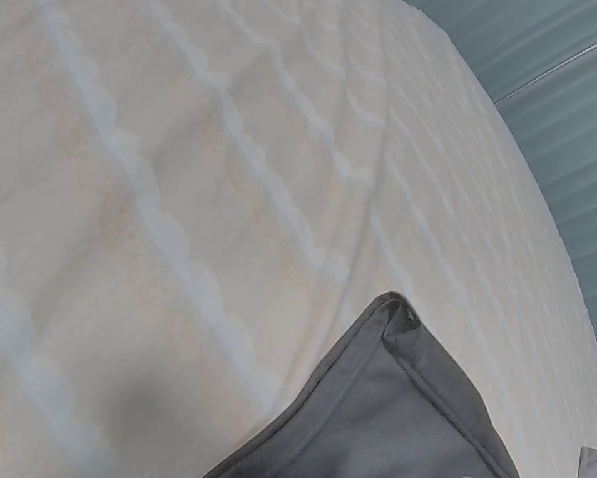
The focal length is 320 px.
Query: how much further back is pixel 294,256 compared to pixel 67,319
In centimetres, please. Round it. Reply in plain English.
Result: The gap is 8 centimetres.
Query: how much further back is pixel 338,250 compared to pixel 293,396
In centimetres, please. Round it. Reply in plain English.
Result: The gap is 6 centimetres.
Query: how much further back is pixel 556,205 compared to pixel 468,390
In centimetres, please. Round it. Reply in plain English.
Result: The gap is 102 centimetres.
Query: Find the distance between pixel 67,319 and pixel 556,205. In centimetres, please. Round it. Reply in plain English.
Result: Close to 168 centimetres.
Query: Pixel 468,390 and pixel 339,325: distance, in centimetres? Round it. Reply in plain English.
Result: It comes to 13 centimetres.
